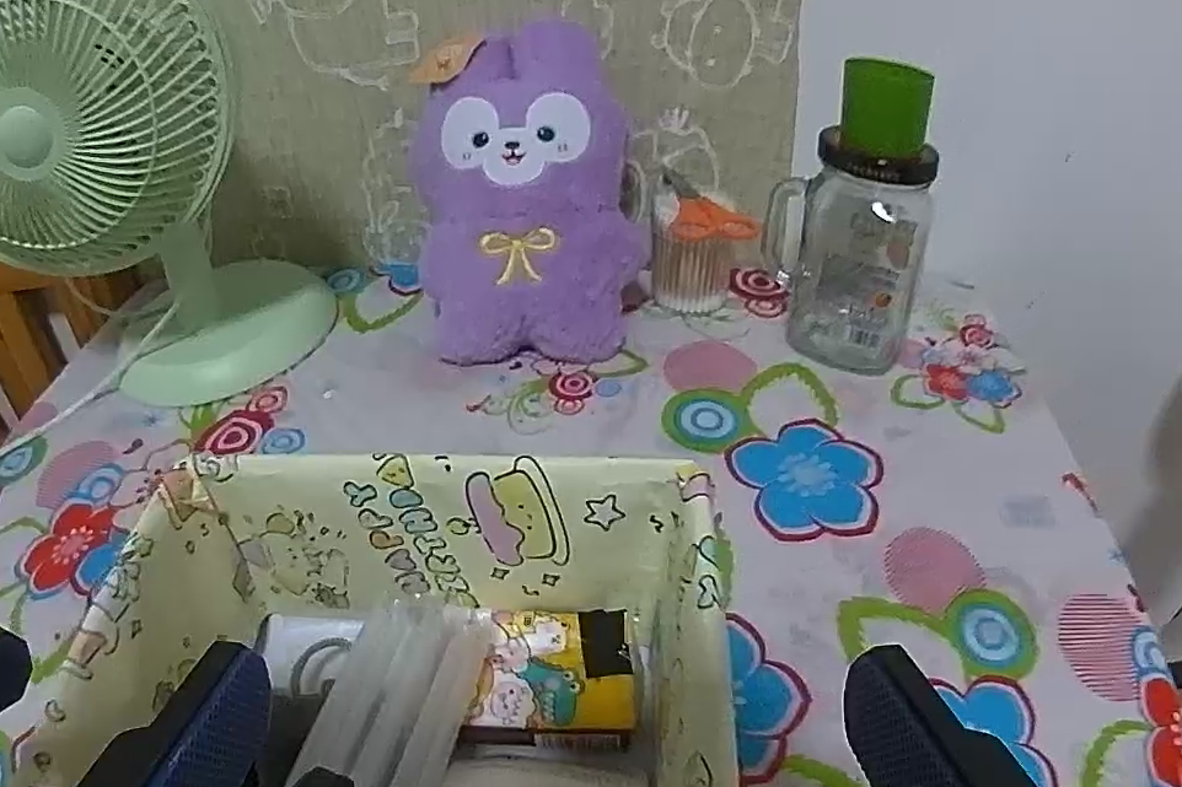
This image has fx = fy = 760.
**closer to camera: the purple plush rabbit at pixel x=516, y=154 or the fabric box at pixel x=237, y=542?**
The fabric box is closer to the camera.

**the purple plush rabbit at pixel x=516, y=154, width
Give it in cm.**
I'd estimate 12.1 cm.

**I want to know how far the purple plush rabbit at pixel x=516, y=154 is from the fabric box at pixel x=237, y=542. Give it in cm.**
It comes to 27.5 cm.

